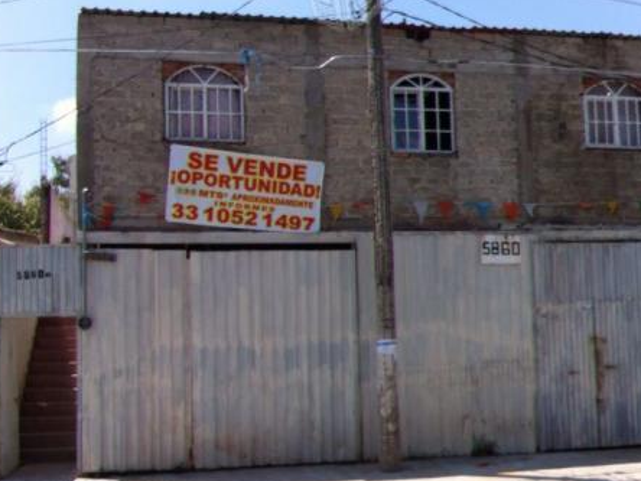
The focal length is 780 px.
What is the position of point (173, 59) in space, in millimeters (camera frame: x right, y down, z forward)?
(-2151, -2649, 11707)

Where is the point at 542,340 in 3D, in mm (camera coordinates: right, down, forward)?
(3170, 1424, 11088)

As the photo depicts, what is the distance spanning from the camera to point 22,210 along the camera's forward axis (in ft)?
105

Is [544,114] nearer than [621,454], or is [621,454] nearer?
[621,454]

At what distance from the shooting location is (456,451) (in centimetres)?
1061

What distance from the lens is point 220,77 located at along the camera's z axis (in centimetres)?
1199

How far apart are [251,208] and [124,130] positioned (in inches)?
84.7

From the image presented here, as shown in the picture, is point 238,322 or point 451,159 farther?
point 451,159

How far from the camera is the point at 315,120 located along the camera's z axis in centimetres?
1198

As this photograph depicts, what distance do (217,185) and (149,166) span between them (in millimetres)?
1060

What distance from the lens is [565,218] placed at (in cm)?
1261

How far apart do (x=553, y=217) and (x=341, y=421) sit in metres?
4.96

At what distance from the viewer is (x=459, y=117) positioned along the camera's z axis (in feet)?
41.0

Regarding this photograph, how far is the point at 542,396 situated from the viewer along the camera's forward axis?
1097 centimetres

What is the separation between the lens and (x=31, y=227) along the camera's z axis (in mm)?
31893

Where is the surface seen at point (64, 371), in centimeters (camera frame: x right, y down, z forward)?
(-394, 202, 1211)

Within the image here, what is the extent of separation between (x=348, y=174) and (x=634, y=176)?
4.91 metres

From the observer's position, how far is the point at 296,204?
1144 cm

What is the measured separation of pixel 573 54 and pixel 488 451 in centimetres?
678

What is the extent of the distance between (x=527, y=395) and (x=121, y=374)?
5528 millimetres
